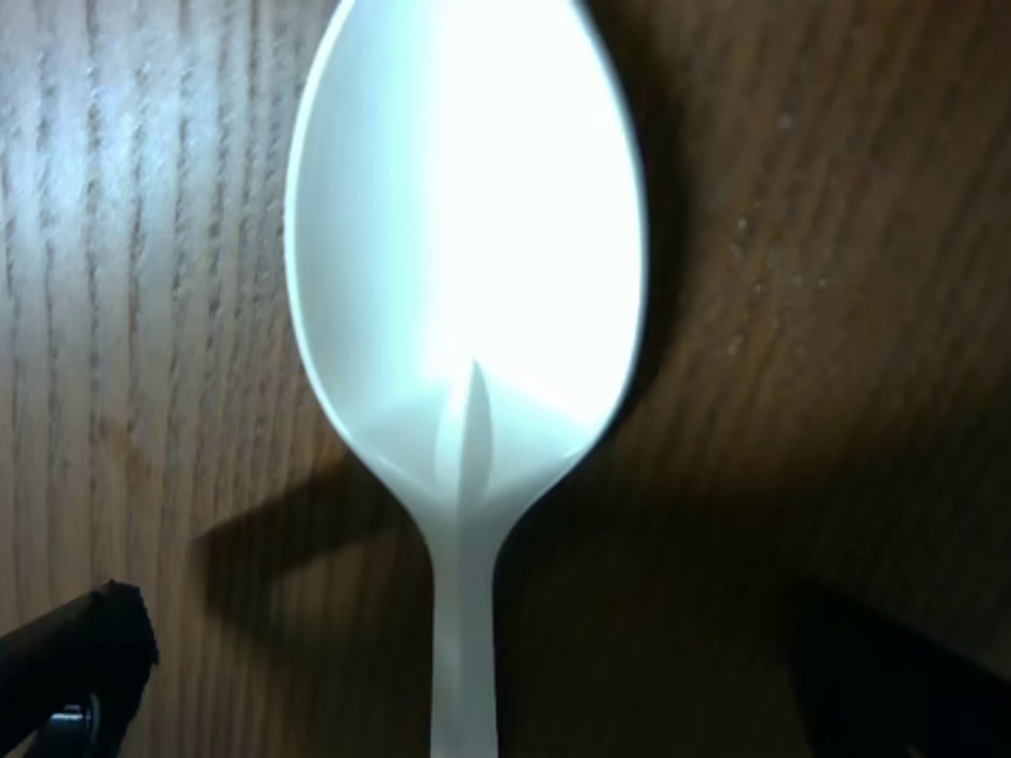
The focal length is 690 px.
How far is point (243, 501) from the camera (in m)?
0.101
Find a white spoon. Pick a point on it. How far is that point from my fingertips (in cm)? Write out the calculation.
Where the fingertips would meet: pixel (455, 623), depth: about 9.5 cm
White spoon: pixel (467, 191), depth: about 7.5 cm
Ahead = object depth - fingertip depth = 7.5 - 9.5 = -2.0 cm
Right of the fingertips: about 0.2 cm
Down from the fingertips: about -5.4 cm
Distance = sqrt(ahead^2 + right^2 + down^2) = sqrt((-2.0)^2 + 0.2^2 + (-5.4)^2) = 5.8 cm
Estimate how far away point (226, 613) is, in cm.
10.9
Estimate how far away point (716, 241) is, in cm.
7.9
